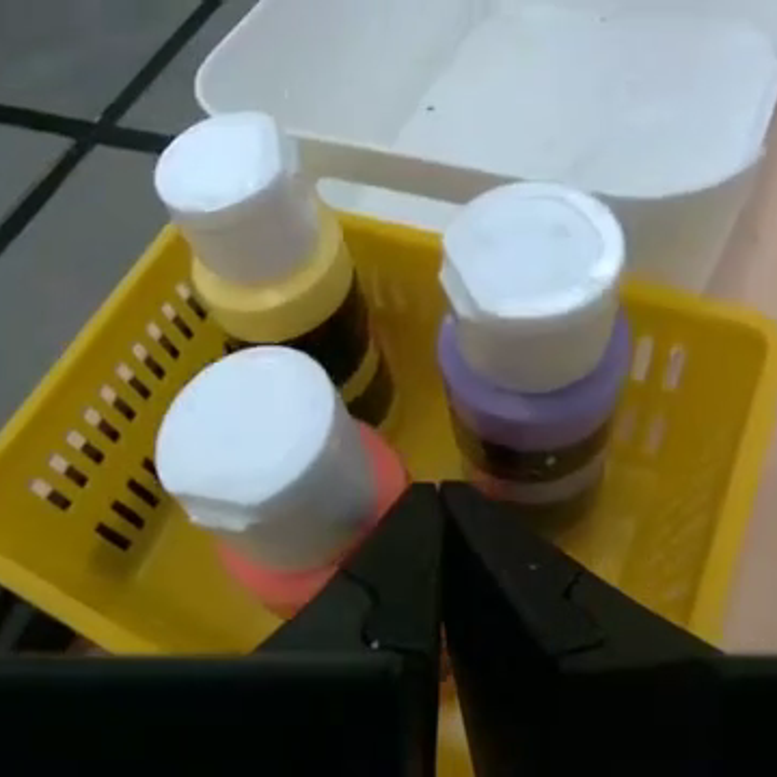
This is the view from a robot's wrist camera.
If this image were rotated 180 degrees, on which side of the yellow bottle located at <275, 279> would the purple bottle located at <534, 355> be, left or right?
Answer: left
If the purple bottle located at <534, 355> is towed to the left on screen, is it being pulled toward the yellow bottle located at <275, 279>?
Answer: yes
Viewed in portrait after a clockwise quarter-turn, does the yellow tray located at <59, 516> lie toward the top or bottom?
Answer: top
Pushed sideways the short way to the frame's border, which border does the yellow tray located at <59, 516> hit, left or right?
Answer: left
